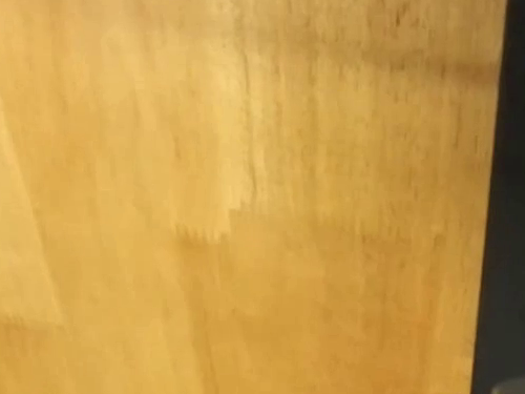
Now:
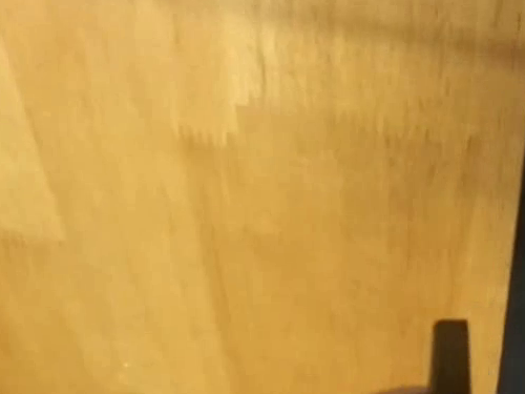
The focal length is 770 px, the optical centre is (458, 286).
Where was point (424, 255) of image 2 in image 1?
[397, 334]
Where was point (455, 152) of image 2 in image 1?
[422, 248]
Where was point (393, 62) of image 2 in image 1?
[368, 175]
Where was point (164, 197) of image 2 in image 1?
[159, 286]
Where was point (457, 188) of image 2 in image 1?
[425, 277]
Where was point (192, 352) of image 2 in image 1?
out of view
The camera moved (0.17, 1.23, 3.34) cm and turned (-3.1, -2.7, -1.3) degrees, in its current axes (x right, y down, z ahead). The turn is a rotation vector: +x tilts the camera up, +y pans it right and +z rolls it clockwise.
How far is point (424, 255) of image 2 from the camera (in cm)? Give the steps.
Match in image 1: (397, 334)
Lens distortion: small
Corrected for the turn = (397, 334) rotated by (3.1, 2.7, 1.3) degrees = (433, 291)
Parallax in y = 291 - 255 = 36 px
Pixels from centre = 291 - 286 = 5 px
Depth = (focal length * move down - pixels from centre * move ahead) / parallax = (770 * 1.23 - 5 * 3.34) / 36 = (947.1 - 16.7) / 36 = 930.4 / 36 = 25.8 cm
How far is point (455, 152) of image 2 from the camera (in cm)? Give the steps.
Match in image 1: (422, 248)
Lens distortion: small
Corrected for the turn = (422, 248) rotated by (3.1, 2.7, 1.3) degrees = (460, 206)
Parallax in y = 206 - 152 = 54 px
Pixels from centre = 206 - 286 = -80 px
Depth = (focal length * move down - pixels from centre * move ahead) / parallax = (770 * 1.23 - (-80) * 3.34) / 54 = (947.1 - (-267.2)) / 54 = 1214.3 / 54 = 22.5 cm
